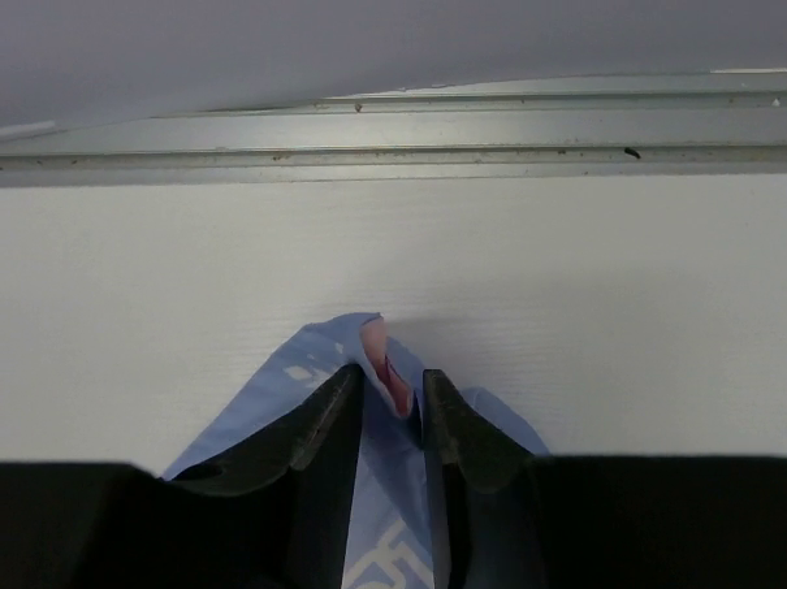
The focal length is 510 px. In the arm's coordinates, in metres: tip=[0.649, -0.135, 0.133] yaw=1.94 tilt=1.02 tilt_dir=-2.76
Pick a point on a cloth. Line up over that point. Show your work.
Cloth: pixel (388, 572)
Spot straight below the gripper: (394, 378)
Gap right in the picture ≈ -0.006 m
Gap up in the picture ≈ -0.082 m
Picture right, in the arm's axes = (cos(yaw), sin(yaw)) = (cos(1.94), sin(1.94)) = (-0.361, 0.933)
Picture up, in the arm's axes = (-sin(yaw), cos(yaw)) = (-0.933, -0.361)
Move = gap right × picture right + gap up × picture up = -0.006 × (-0.361, 0.933) + (-0.082) × (-0.933, -0.361) = (0.079, 0.024) m
Target = tip + move = (0.649, -0.135) + (0.079, 0.024) = (0.728, -0.111) m
Length of the move = √(0.079² + 0.024²) = 0.083 m
Lined up to begin with (within 0.02 m)? 0.083 ≥ 0.02, so no
